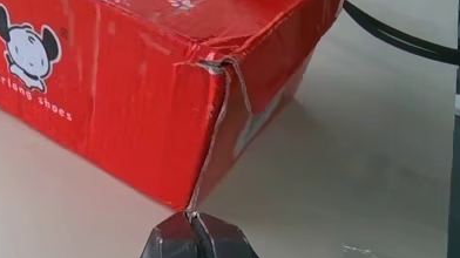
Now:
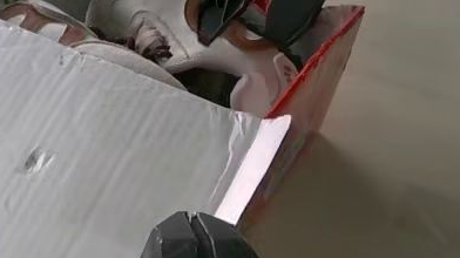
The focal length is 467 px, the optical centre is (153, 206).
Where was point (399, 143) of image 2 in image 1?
[372, 116]
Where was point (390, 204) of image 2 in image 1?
[355, 172]
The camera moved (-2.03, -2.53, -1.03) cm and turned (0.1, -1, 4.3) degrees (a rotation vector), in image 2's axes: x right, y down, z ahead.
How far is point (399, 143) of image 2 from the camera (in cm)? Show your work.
Same point in image 1: (372, 116)
Lens distortion: small
Without the rotation = (372, 116) rotated by (-0.1, 1, -4.3) degrees = (375, 100)
Parallax in y = 100 - 143 = -43 px
Pixels from centre = 100 - 206 = -106 px
Depth = (focal length × move down - pixels from centre × move ahead) / parallax = (467 × (-2.53) - (-106) × (-1.03)) / (-43) = (-1181.51 - 109.18) / (-43) = -1290.69 / (-43) = 30.0 cm
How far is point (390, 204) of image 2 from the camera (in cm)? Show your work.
Same point in image 1: (355, 172)
Lens distortion: small
Without the rotation = (355, 172) rotated by (-0.1, 1, -4.3) degrees = (362, 157)
Parallax in y = 157 - 204 = -47 px
Pixels from centre = 157 - 206 = -49 px
Depth = (focal length × move down - pixels from centre × move ahead) / parallax = (467 × (-2.53) - (-49) × (-1.03)) / (-47) = (-1181.51 - 50.47) / (-47) = -1231.98 / (-47) = 26.2 cm
